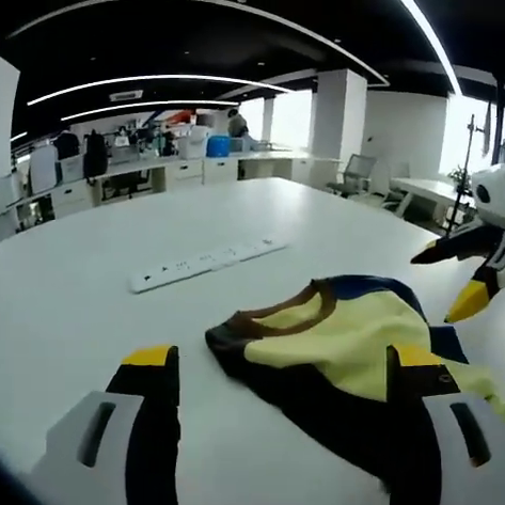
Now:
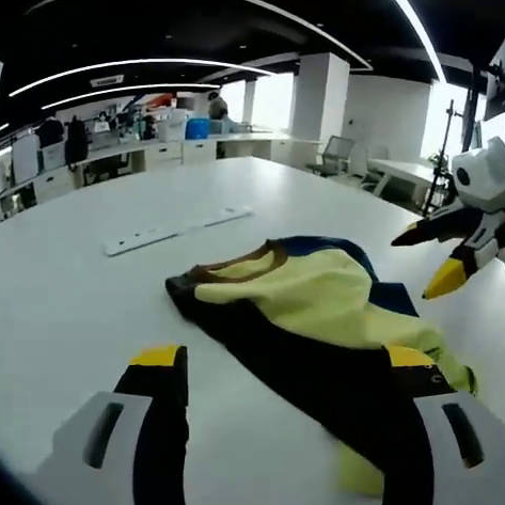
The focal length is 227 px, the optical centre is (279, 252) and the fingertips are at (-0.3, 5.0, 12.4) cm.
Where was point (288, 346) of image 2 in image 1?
[352, 410]
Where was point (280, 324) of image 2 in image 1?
[344, 387]
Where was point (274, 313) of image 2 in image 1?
[338, 377]
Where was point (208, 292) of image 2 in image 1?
[261, 352]
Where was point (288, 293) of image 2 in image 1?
[355, 355]
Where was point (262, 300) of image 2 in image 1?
[325, 365]
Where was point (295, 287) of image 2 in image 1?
[360, 346]
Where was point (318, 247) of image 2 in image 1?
[369, 288]
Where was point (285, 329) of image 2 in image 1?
[349, 392]
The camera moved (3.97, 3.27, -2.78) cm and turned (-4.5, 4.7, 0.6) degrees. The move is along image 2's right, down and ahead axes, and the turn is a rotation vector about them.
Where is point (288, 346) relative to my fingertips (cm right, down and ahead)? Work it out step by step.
In image 1: (352, 410)
Lens distortion: too large to triangulate
Estimated depth ≈ 18.5 cm
Right of the camera ≈ 0.8 cm
Down from the camera ≈ 8.2 cm
From the fingertips = (right, down, depth) − fingertips = (0.8, 8.2, 18.5) − (-0.3, 5.0, 12.4) = (1.1, 3.2, 6.1) cm
Is that point where the fingertips would close? no
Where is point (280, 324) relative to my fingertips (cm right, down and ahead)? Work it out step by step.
In image 1: (344, 387)
Lens distortion: too large to triangulate
Estimated depth ≈ 19.4 cm
Right of the camera ≈ 0.0 cm
Down from the camera ≈ 6.4 cm
From the fingertips = (right, down, depth) − fingertips = (0.0, 6.4, 19.4) − (-0.3, 5.0, 12.4) = (0.3, 1.4, 7.0) cm
Is that point where the fingertips would close? no
